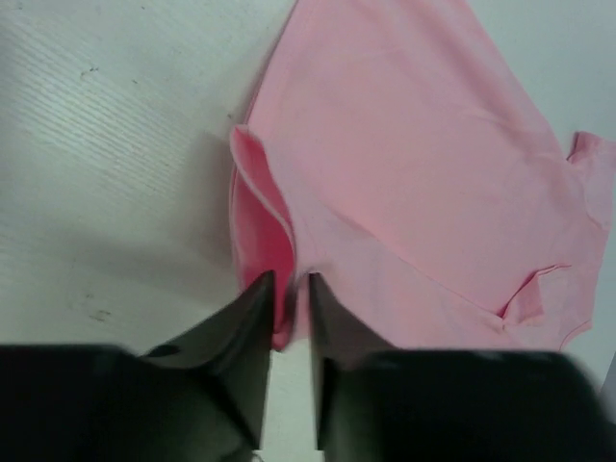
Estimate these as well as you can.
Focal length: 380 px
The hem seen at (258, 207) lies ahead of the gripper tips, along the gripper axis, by 5.3 centimeters.
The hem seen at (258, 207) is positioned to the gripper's left.
